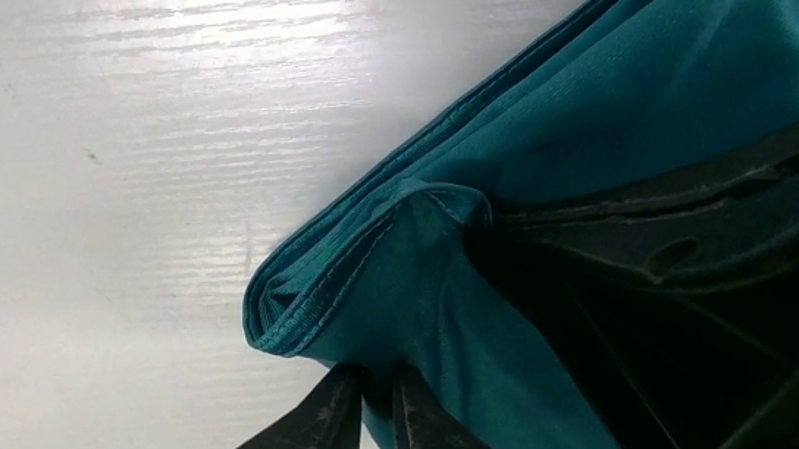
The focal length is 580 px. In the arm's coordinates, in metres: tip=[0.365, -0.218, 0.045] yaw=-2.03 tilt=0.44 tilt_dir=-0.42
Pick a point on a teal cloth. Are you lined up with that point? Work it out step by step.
Teal cloth: pixel (704, 52)
Where the gripper would land: (376, 372)
Gap right in the picture ≈ 0.077 m
Gap up in the picture ≈ 0.075 m
Picture right, in the arm's axes = (cos(yaw), sin(yaw)) = (cos(-2.03), sin(-2.03)) = (-0.443, -0.896)
Picture up, in the arm's axes = (-sin(yaw), cos(yaw)) = (0.896, -0.443)
Move = gap right · picture right + gap up · picture up = 0.077 · (-0.443, -0.896) + 0.075 · (0.896, -0.443) = (0.033, -0.102) m
Target = tip + move = (0.365, -0.218) + (0.033, -0.102) = (0.398, -0.320) m
Distance to move = √(0.033² + (-0.102)²) = 0.107 m
Lined up (within 0.02 m)? 0.107 ≥ 0.02, so no
